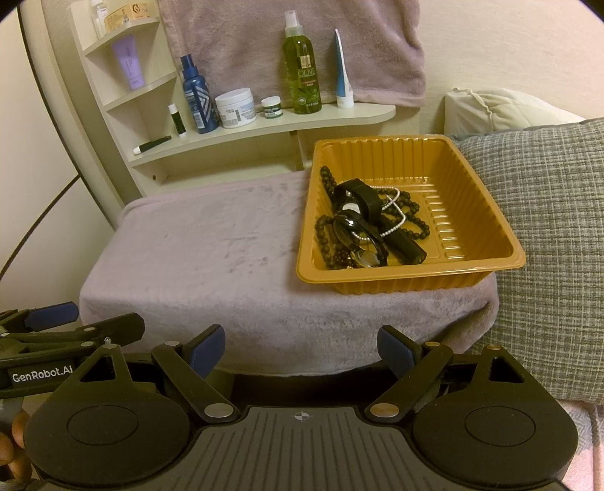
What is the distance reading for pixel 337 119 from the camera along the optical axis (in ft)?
1.23

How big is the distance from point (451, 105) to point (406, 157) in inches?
6.31

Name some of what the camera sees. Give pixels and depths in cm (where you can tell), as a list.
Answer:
- orange tray (471,264): 20.6 cm
- jewelry (362,234): 28.0 cm
- grey cushion (547,211)

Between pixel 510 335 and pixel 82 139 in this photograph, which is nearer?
pixel 510 335

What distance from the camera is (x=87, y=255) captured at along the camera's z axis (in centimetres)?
54.7

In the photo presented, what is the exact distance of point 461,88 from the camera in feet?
1.29

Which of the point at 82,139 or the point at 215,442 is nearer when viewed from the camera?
the point at 215,442

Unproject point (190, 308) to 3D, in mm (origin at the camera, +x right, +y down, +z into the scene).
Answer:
(-132, 52, 311)

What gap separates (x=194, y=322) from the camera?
0.32 metres

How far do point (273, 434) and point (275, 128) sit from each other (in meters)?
0.42

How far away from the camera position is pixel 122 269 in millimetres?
367

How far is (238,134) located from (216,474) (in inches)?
17.43

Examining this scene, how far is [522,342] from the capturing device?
0.806ft

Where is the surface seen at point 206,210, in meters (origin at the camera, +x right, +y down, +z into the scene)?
(-0.152, -0.082, 0.422)

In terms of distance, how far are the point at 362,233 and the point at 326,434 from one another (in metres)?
0.25

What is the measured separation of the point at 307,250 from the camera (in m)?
0.25

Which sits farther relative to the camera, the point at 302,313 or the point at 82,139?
the point at 82,139

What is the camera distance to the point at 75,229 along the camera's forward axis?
1.653 feet
